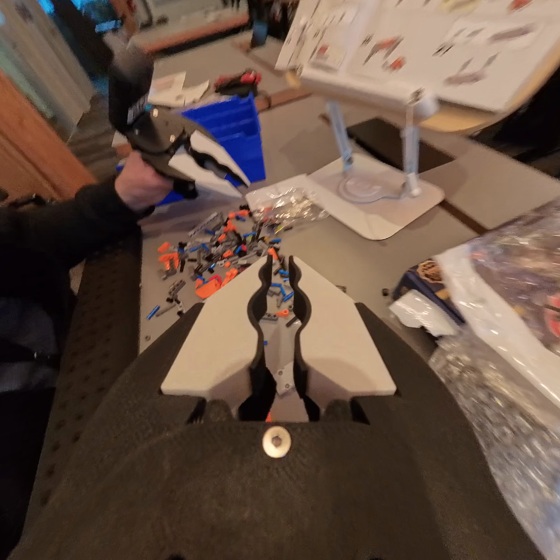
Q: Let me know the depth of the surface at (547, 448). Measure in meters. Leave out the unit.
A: 0.14
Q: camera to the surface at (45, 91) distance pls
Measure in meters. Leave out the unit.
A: 3.14
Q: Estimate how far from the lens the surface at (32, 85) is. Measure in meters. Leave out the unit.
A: 3.07
